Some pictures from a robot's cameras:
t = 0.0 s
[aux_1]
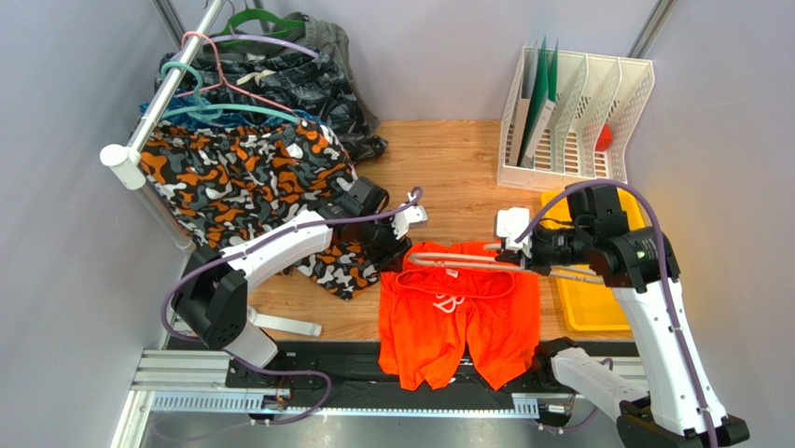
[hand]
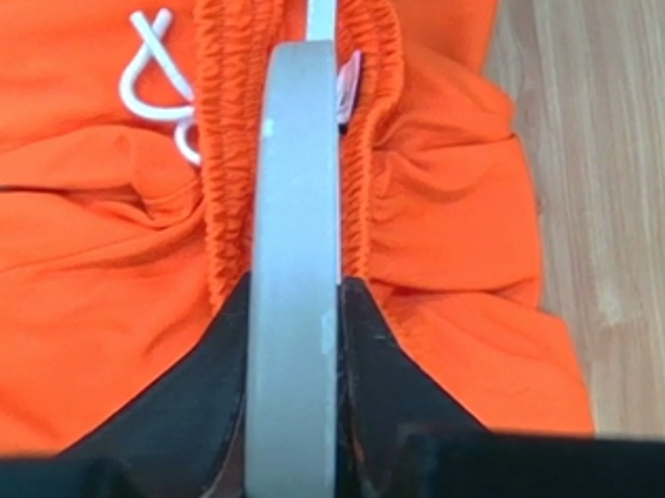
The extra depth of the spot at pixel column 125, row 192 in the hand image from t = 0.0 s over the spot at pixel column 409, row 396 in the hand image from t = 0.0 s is 30 centimetres.
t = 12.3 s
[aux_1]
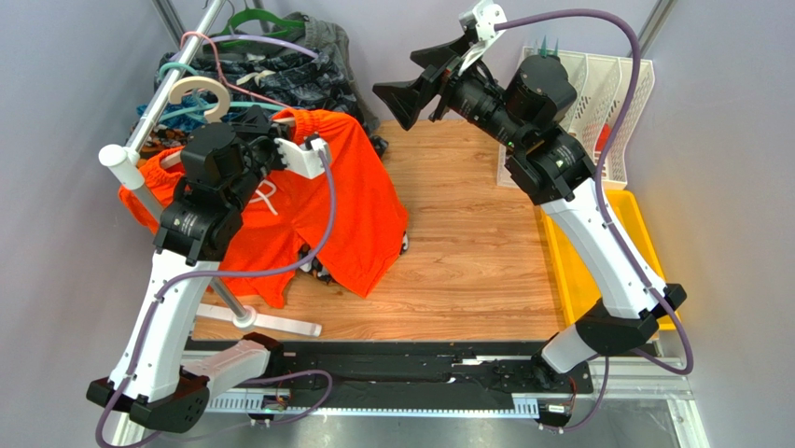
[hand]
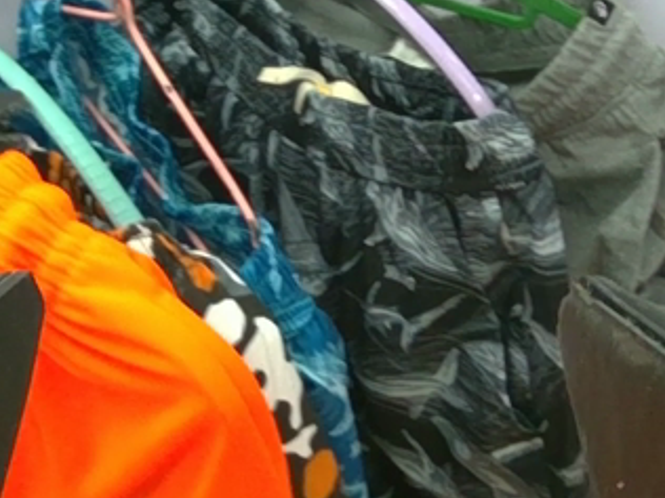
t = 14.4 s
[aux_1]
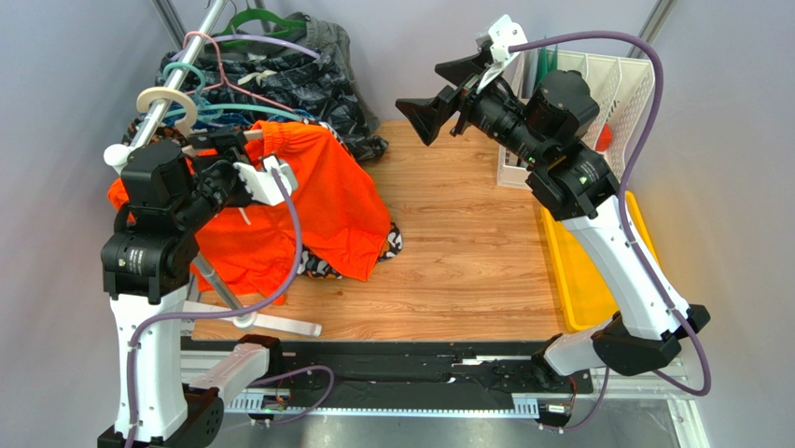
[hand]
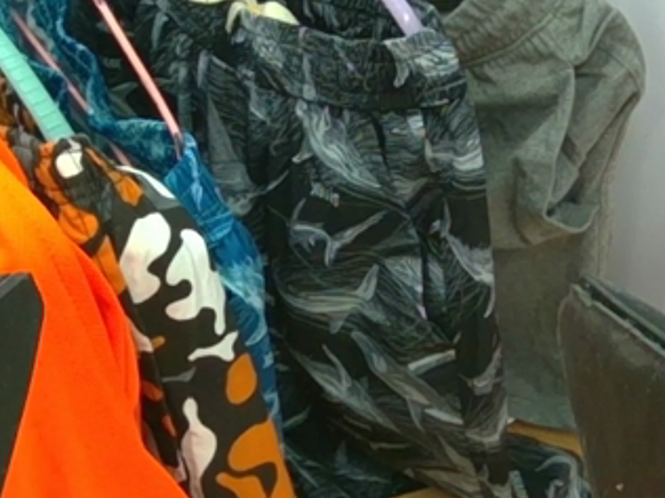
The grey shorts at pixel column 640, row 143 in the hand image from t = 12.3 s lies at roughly 53 centimetres from the camera.
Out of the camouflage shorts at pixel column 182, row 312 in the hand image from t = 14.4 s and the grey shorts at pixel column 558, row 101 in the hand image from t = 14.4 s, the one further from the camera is the grey shorts.
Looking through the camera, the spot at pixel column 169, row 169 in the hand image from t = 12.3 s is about 55 centimetres away.
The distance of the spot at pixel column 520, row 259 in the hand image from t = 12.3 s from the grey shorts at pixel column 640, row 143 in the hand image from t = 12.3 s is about 12 centimetres.
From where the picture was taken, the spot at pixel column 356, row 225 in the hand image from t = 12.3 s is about 54 centimetres away.
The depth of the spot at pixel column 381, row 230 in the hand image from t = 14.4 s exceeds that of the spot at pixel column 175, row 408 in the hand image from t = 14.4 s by 16 centimetres.
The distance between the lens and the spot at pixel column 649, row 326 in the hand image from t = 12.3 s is 12 centimetres.
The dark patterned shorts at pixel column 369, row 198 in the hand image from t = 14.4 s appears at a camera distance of 52 centimetres.
